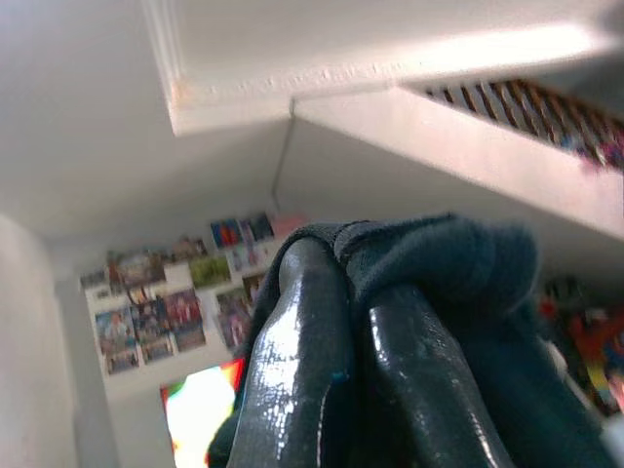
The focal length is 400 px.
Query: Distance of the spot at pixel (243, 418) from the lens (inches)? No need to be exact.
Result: It's 2 in away.
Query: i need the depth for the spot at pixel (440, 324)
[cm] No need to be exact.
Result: I'd estimate 7 cm.
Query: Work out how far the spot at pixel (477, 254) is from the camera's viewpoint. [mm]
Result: Close to 76 mm.
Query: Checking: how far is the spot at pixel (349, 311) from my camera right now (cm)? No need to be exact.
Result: Somewhere near 7 cm.
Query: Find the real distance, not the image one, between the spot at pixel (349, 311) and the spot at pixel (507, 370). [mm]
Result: I get 39 mm.
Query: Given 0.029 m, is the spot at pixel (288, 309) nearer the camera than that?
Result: no
